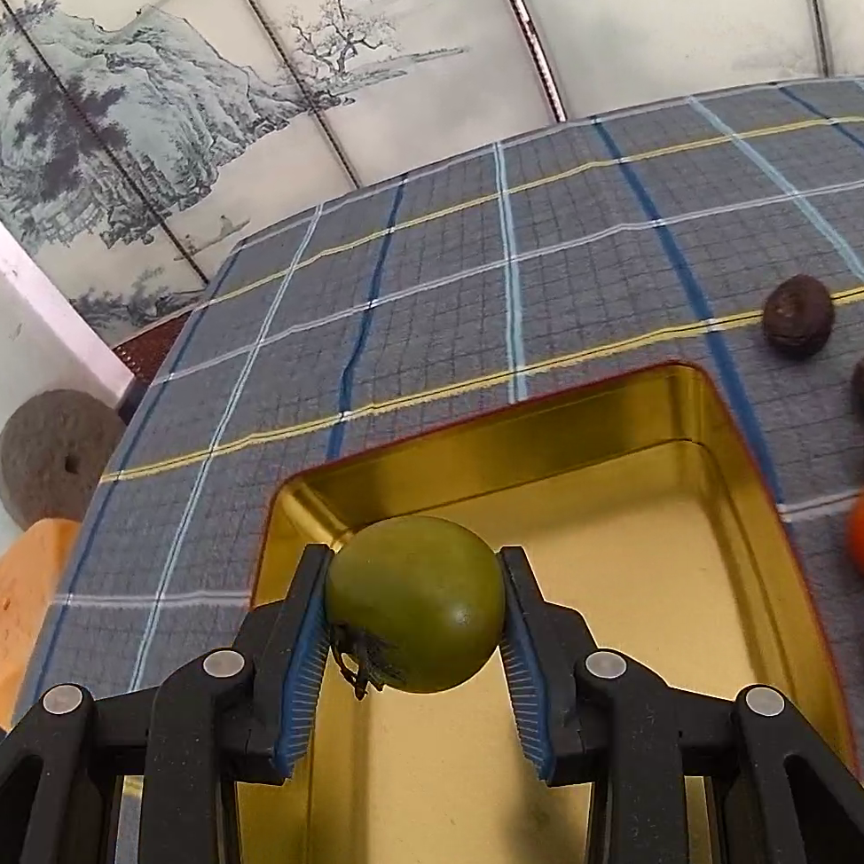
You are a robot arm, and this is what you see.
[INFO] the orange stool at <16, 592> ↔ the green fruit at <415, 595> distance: 85 cm.
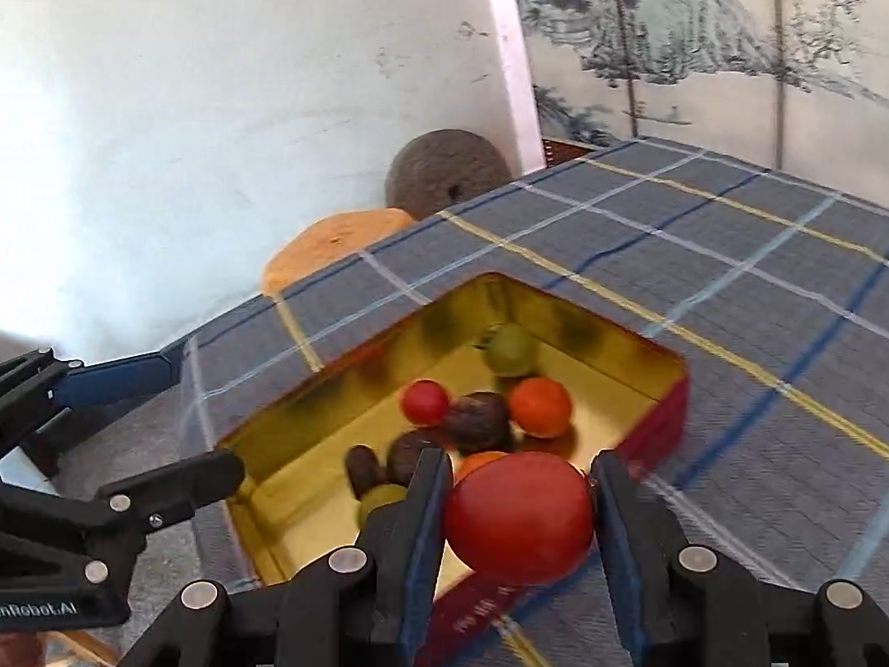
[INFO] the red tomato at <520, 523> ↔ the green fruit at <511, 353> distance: 23 cm.
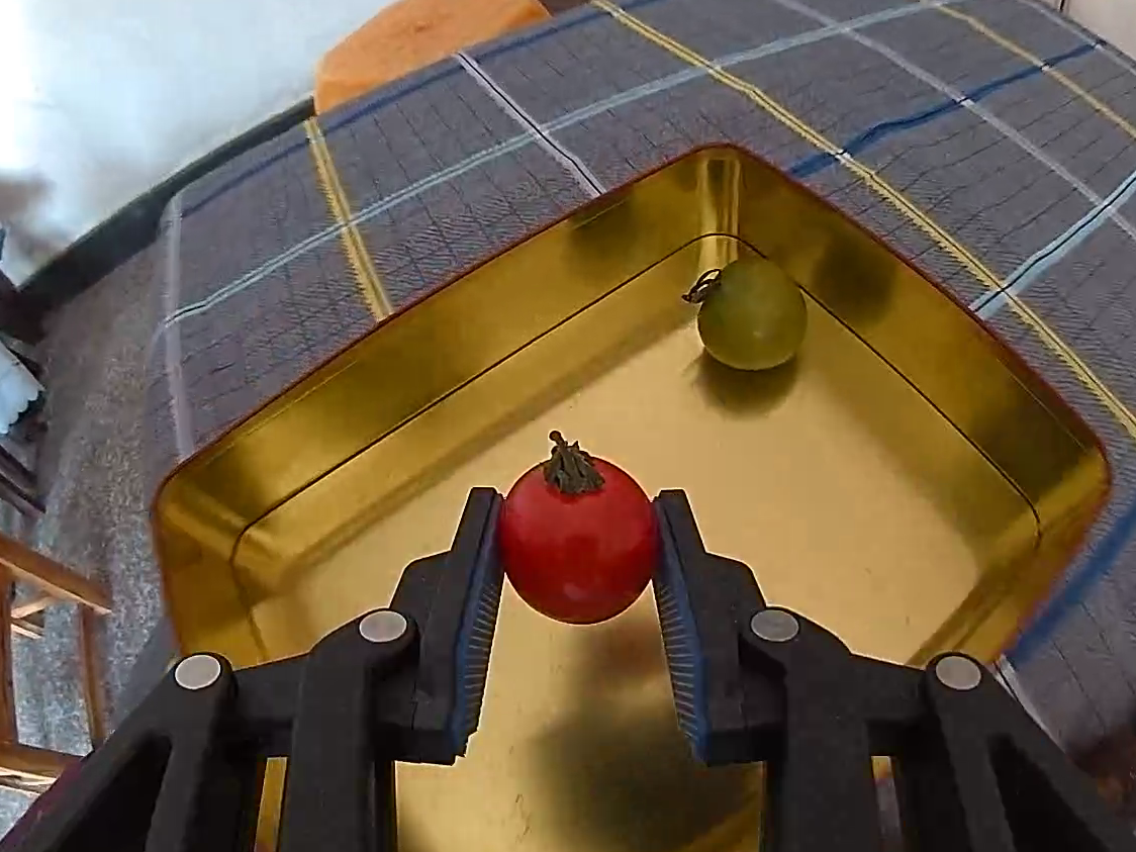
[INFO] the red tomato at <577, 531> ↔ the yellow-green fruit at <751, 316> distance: 11 cm.
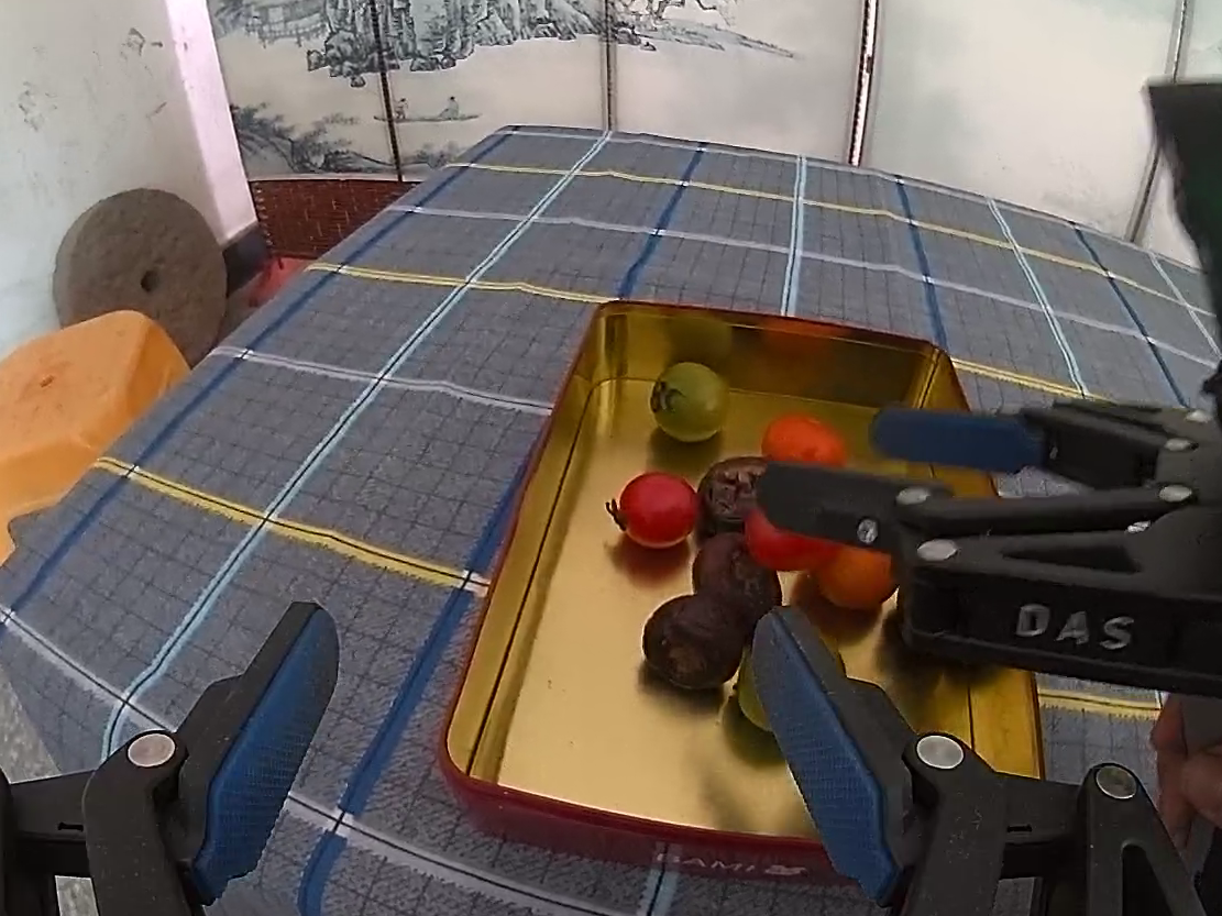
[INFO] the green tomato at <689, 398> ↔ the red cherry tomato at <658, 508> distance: 6 cm.
